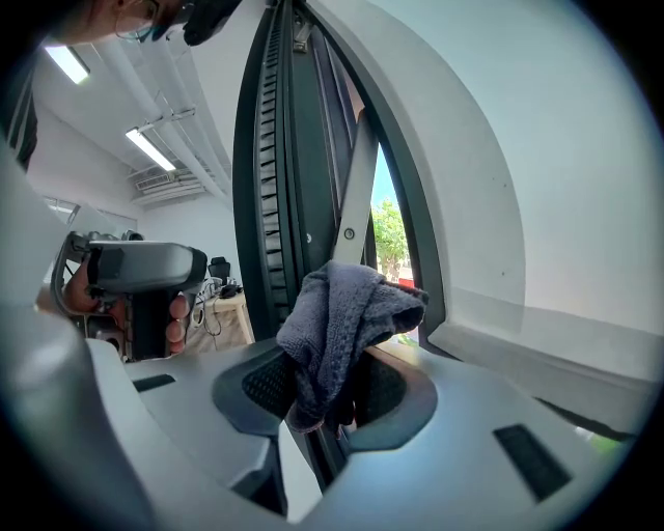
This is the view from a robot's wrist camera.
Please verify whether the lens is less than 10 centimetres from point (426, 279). No.
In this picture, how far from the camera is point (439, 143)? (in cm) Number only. 12.1
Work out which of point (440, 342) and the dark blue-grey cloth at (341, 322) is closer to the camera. dark blue-grey cloth at (341, 322)
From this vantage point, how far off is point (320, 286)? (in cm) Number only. 9.8
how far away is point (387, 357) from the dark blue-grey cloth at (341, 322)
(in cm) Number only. 3.0
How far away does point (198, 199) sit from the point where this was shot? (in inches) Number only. 113.0
